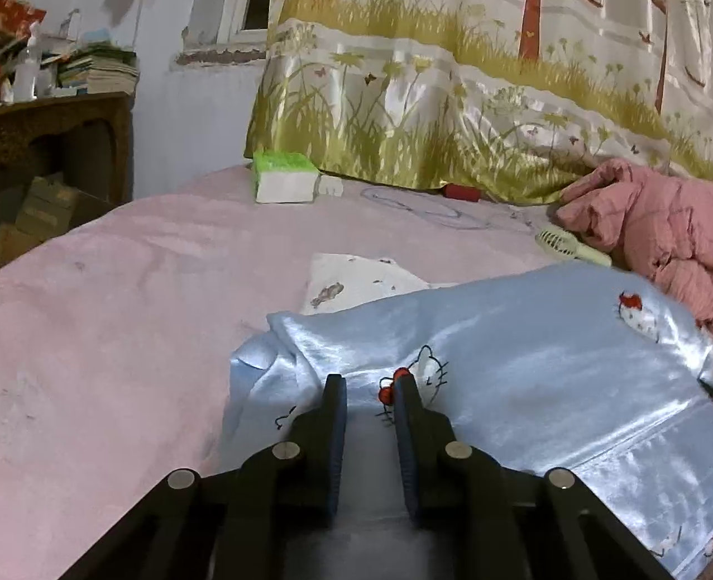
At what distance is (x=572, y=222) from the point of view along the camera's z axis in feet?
2.08

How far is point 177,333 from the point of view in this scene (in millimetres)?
224

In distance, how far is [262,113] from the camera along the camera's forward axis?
63.1 cm

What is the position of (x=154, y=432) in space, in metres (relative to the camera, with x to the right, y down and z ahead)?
(-0.109, 0.076, 0.150)

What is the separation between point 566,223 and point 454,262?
425 mm

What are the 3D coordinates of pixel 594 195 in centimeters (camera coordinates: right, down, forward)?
(49.4, -20.0, 57.0)

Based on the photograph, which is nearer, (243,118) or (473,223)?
(473,223)

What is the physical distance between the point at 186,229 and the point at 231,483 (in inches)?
15.41

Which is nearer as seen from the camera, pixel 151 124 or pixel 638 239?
pixel 638 239

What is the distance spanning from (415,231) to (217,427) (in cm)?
41.5

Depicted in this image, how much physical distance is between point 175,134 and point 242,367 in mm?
964

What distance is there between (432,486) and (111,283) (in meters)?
0.32

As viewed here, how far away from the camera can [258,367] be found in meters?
0.14

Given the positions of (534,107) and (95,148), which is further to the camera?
(95,148)

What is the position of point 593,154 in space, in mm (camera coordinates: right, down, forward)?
(576, -336, 643)

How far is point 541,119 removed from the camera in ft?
2.12

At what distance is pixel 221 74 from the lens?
73.9cm

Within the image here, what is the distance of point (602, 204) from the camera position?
0.54 meters

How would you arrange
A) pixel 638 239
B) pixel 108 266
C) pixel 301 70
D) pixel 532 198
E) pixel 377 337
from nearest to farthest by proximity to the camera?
1. pixel 377 337
2. pixel 108 266
3. pixel 638 239
4. pixel 301 70
5. pixel 532 198

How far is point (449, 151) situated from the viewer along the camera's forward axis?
723 millimetres

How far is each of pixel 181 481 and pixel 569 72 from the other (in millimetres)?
943

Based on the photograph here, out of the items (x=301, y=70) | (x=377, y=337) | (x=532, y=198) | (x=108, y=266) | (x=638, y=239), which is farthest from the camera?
(x=532, y=198)

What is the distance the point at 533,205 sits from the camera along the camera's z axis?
2.494 ft
